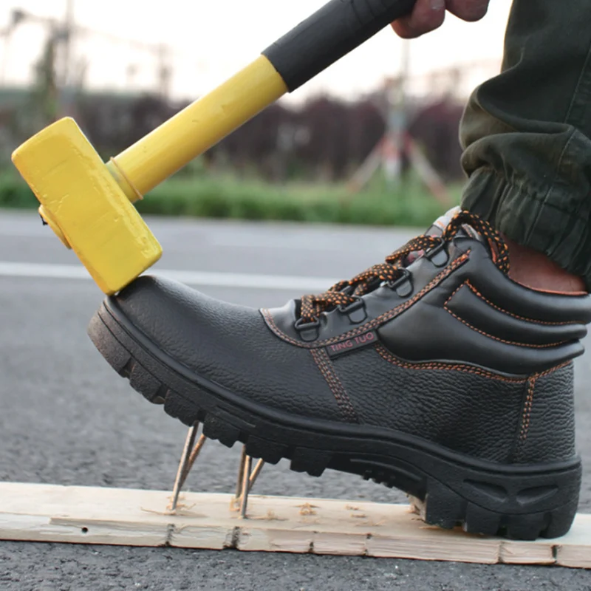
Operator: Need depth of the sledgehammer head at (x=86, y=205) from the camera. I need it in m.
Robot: Roughly 0.714 m
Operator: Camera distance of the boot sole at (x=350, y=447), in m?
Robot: Roughly 0.736 m
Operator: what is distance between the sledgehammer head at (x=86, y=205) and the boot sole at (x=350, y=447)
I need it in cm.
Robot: Roughly 20.3 cm
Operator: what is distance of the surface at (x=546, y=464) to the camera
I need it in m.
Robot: Roughly 0.747 m
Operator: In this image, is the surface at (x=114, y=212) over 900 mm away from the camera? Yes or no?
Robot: No
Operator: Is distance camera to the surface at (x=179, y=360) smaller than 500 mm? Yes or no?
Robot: No
